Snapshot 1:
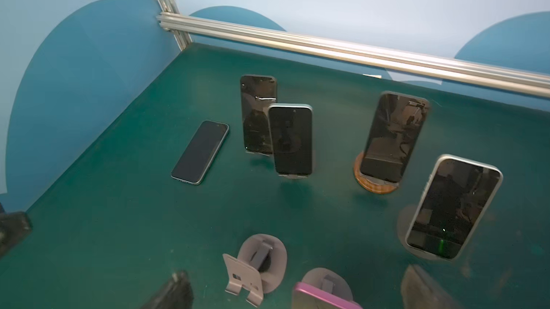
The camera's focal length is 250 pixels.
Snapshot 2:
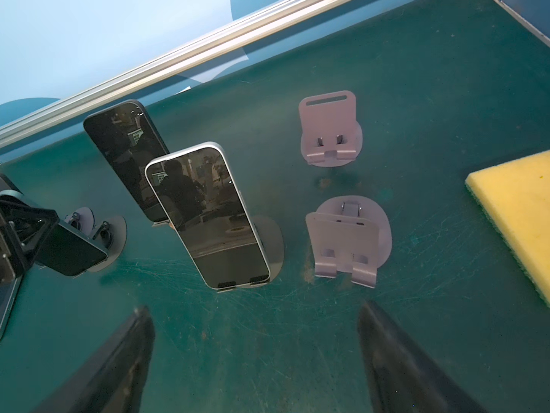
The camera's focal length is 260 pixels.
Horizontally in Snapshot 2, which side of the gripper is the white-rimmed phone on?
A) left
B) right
A

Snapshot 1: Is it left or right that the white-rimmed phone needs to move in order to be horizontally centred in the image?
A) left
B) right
A

